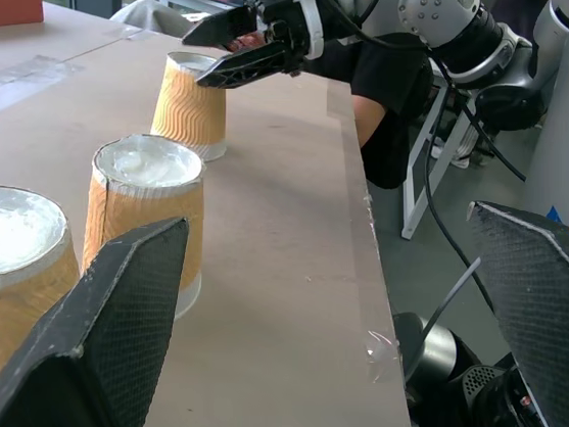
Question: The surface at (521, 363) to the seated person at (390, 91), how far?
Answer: 0.853 m

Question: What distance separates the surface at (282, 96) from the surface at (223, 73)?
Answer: 0.269 m

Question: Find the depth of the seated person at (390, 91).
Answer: 0.858 m

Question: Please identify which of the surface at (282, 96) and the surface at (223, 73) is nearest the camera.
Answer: The surface at (223, 73)

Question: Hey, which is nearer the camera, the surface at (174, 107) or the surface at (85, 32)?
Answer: The surface at (174, 107)

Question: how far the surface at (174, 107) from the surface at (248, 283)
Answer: 0.177 m

